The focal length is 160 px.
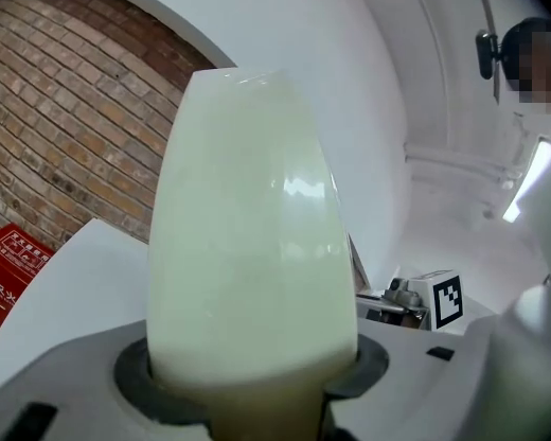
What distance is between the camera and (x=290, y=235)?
6.9cm

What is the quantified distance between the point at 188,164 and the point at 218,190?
0.022 metres

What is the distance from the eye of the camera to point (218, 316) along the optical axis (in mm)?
55

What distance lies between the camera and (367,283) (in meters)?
2.306

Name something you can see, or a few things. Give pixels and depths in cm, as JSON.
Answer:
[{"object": "folder", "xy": [246, 226], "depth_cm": 6.7}]

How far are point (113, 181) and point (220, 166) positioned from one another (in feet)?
1.962

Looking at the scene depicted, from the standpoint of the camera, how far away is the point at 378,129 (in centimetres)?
104.3

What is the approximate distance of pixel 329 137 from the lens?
0.730 metres

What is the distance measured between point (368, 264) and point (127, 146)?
220.9 cm

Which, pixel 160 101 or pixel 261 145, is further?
pixel 160 101

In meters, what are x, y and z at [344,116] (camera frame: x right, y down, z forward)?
(0.381, -0.555, 0.764)

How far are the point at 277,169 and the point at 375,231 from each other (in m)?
1.772

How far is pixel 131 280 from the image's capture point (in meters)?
0.300

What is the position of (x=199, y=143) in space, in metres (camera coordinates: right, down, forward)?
(-0.039, -0.041, 0.075)

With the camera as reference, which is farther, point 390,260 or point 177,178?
point 390,260

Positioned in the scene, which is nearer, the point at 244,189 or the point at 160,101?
the point at 244,189

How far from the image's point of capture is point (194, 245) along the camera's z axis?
0.200ft

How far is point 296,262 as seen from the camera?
0.067 meters
